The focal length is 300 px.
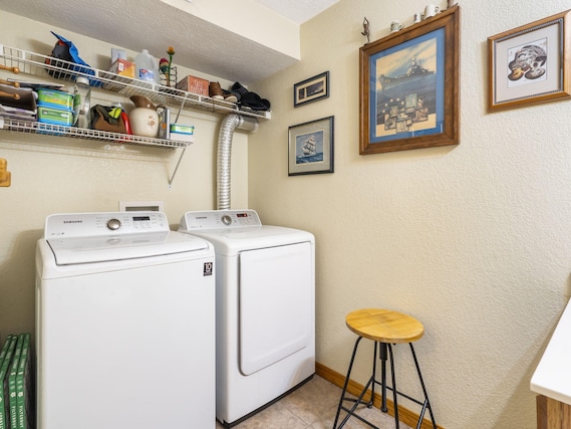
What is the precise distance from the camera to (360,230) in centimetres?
193

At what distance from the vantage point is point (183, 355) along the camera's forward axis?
56.5 inches

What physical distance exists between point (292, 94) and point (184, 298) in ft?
5.60

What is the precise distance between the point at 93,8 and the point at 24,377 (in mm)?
1896

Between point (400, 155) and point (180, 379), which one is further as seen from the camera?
point (400, 155)

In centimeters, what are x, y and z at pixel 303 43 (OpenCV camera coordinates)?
(13, -127, 224)

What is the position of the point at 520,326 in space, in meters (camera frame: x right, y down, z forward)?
(1.04, 0.49, 1.35)

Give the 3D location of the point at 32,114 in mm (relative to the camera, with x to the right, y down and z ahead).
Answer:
(-1263, -501, 1465)

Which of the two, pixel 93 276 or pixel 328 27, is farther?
pixel 328 27

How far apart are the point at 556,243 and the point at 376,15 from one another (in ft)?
5.00

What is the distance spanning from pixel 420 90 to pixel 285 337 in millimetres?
1619

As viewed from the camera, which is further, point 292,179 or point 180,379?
point 292,179

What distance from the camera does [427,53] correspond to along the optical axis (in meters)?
1.60

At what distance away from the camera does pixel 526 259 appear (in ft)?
4.40

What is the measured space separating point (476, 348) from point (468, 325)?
0.35 ft

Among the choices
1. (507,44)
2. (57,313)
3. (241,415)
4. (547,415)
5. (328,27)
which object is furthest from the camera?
(328,27)

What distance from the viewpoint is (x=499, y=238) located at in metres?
1.41

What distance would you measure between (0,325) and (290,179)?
2003mm

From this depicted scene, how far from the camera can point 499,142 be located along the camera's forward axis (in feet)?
4.58

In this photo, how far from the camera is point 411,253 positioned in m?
1.70

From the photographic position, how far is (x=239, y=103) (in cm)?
236

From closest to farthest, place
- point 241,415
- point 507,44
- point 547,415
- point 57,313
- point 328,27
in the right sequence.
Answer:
point 547,415 < point 57,313 < point 507,44 < point 241,415 < point 328,27

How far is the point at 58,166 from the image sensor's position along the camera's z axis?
5.94 ft
